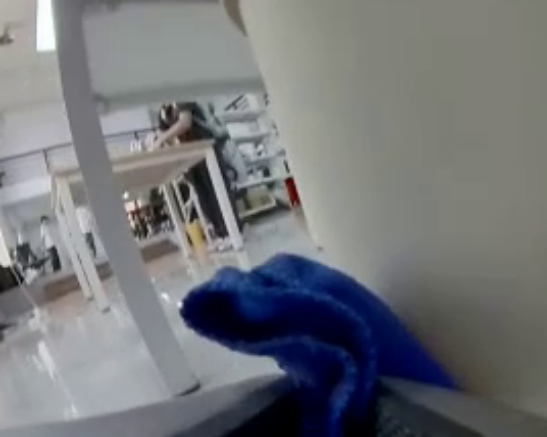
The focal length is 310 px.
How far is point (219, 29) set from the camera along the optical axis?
72.3cm

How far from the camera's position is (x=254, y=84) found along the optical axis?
3.822 ft

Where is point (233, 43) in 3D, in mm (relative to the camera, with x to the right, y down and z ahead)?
(-127, -499, 836)

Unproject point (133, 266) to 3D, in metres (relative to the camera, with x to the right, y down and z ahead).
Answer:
(-0.217, 0.072, 0.468)

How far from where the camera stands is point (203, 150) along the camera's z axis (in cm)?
196.3

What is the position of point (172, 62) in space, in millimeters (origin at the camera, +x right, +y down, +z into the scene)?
(-300, -444, 841)

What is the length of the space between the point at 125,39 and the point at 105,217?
43.3cm

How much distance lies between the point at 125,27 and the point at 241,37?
1.101 ft

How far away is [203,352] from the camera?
662mm

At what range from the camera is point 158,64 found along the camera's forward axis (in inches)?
32.41

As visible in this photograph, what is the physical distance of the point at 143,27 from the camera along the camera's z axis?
0.60 metres

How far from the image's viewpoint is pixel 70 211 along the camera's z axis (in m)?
1.52

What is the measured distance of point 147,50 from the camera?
2.356 feet

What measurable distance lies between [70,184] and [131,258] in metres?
1.37

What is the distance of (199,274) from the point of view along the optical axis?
68.27 inches

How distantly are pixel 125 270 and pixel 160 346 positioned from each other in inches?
5.15
